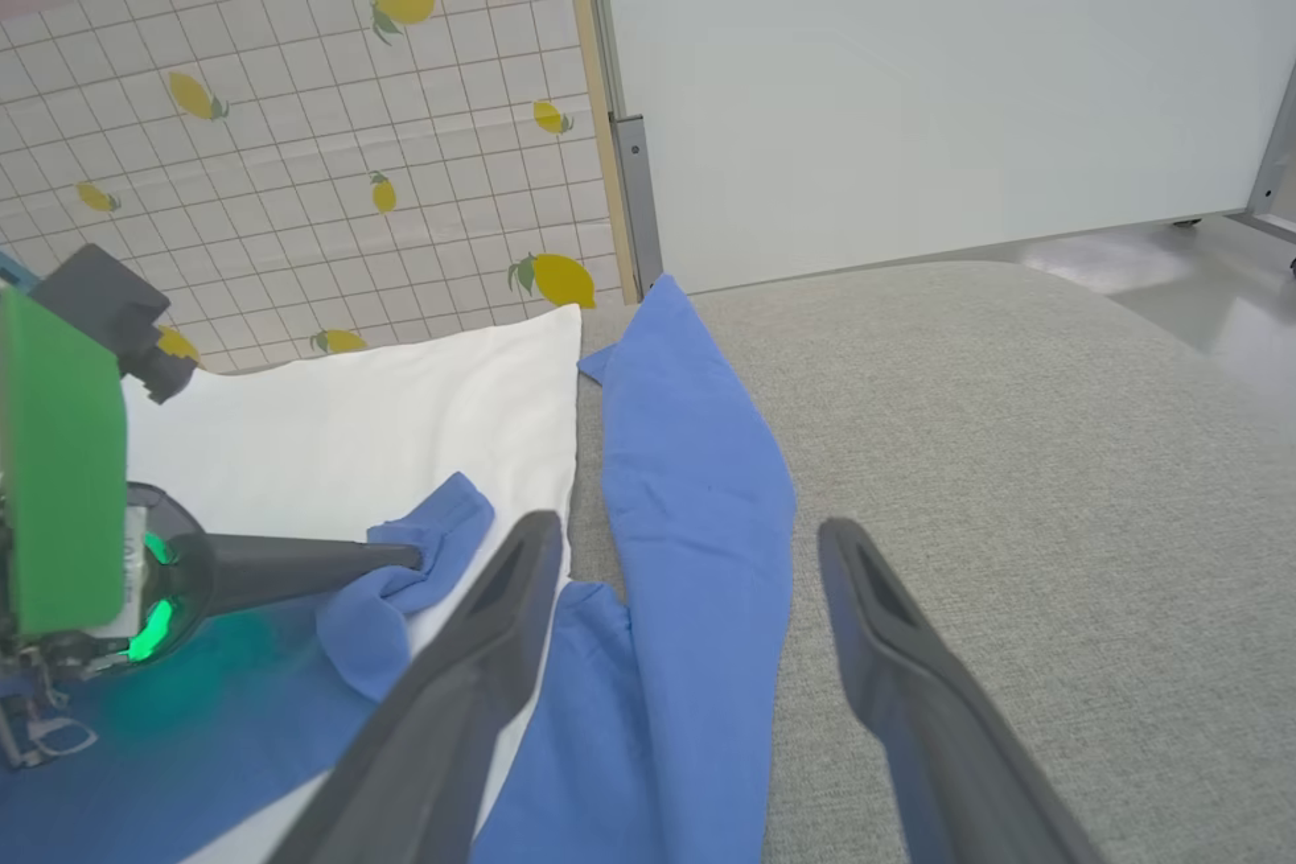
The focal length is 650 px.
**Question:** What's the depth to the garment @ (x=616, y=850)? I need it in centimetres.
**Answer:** 17.3 centimetres.

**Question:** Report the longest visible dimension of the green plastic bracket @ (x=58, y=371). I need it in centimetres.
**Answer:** 7.4 centimetres.

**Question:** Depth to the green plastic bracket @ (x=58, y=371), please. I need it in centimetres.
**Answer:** 14.5 centimetres.

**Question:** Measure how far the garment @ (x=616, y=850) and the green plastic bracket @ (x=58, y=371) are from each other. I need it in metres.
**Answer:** 0.179 metres.

